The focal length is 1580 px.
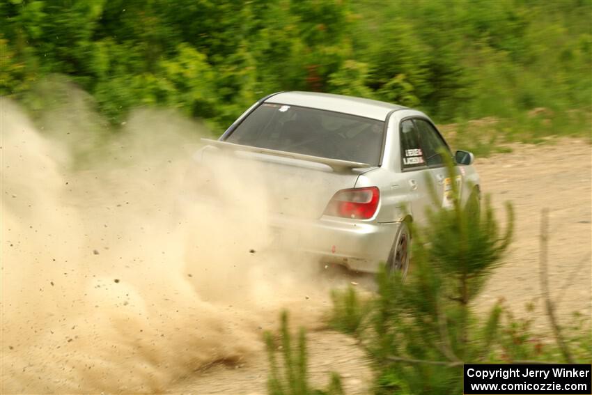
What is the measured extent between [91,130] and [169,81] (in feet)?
5.71

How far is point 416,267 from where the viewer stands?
6.62 m

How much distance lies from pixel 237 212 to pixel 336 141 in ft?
5.29

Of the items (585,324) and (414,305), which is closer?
(414,305)

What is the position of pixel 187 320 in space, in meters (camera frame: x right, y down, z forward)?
(-0.71, 0.80, 10.20)

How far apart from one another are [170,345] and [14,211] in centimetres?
379

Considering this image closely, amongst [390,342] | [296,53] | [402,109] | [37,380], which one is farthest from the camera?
[296,53]

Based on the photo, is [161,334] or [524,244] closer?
[161,334]

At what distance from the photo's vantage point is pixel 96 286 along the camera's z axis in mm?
10500

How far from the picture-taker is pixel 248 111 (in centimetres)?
1412

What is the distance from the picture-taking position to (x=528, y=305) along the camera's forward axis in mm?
9945

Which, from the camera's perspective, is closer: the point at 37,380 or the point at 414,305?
the point at 414,305

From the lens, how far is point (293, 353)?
19.8 ft

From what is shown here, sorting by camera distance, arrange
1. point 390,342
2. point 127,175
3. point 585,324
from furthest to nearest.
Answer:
point 127,175 > point 585,324 > point 390,342

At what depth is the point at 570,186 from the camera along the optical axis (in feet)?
71.9

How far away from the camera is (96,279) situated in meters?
10.8

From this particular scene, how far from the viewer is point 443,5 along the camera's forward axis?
33.7m

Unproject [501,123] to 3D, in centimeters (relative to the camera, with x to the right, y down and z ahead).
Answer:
(383, -138, 2942)

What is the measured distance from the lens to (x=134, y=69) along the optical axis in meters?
22.6

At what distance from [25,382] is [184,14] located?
608 inches

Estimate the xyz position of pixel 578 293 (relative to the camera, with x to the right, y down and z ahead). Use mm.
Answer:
(2238, 762, 12484)

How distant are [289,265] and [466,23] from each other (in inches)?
895

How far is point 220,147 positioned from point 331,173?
1.00 meters
